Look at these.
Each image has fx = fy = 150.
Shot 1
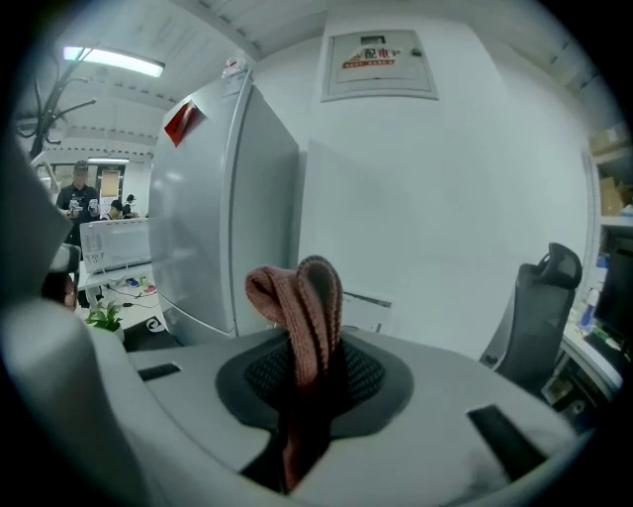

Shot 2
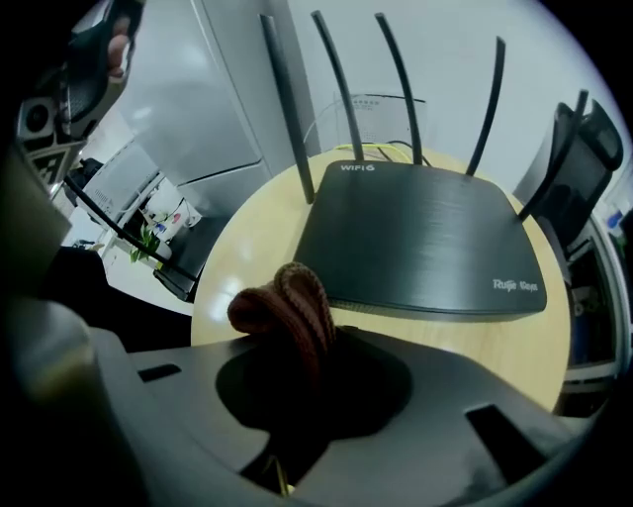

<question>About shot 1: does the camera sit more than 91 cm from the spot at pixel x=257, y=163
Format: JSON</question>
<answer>{"value": false}</answer>
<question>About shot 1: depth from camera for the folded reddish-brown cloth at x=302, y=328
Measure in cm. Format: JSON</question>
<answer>{"value_cm": 7.5}</answer>
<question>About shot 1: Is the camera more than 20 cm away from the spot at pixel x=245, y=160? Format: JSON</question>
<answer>{"value": true}</answer>
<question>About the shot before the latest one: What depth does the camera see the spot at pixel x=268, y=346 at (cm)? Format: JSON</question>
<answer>{"value_cm": 6.5}</answer>
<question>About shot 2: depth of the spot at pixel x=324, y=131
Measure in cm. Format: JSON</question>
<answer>{"value_cm": 52.0}</answer>
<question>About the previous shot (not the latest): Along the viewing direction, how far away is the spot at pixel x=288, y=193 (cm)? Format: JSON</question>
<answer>{"value_cm": 74.3}</answer>
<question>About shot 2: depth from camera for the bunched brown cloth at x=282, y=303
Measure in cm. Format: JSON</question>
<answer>{"value_cm": 8.1}</answer>
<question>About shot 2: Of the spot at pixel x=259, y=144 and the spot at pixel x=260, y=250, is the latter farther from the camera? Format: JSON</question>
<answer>{"value": false}</answer>
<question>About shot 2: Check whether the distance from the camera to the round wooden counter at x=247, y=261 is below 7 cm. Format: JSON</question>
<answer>{"value": false}</answer>
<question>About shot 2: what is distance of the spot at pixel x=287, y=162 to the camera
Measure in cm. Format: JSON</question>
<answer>{"value_cm": 57.4}</answer>
